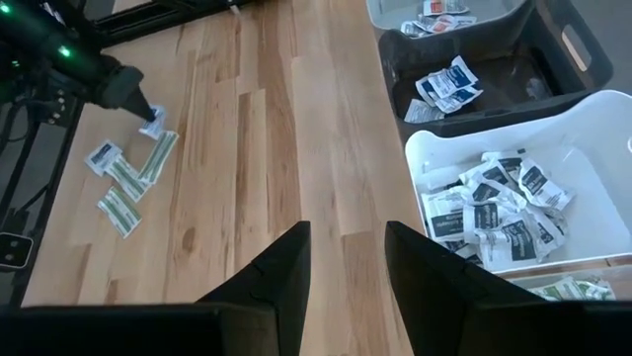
[request] Say how far the tool tip is from the white bin near [578, 141]. (Unit: centimeters)
[reply] around 33.7 centimeters
[request] Which way, and how far, should the hand shift sideways to be centered on the white packet near [545, 193], in centimeters?
[reply] right: 20.8 centimeters
[request] how far forward along the tool axis is the white packet near [545, 193] relative to the finger tips
(Unit: centimeters)
[reply] around 18.9 centimeters
